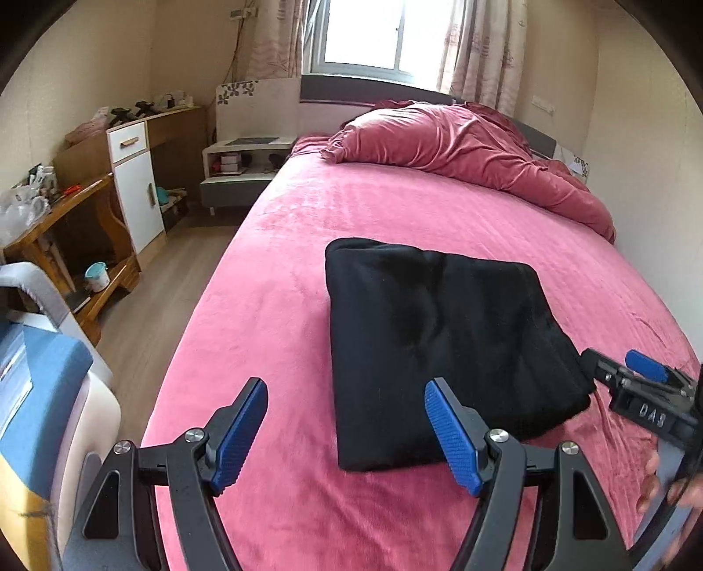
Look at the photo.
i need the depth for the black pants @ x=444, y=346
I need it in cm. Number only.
21.4
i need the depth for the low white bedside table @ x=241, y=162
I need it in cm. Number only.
138.2
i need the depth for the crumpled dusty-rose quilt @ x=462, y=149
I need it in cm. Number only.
85.4
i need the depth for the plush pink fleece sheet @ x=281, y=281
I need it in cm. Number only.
37.0
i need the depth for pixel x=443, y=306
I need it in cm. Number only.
25.4
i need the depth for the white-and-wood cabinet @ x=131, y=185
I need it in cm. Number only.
85.1
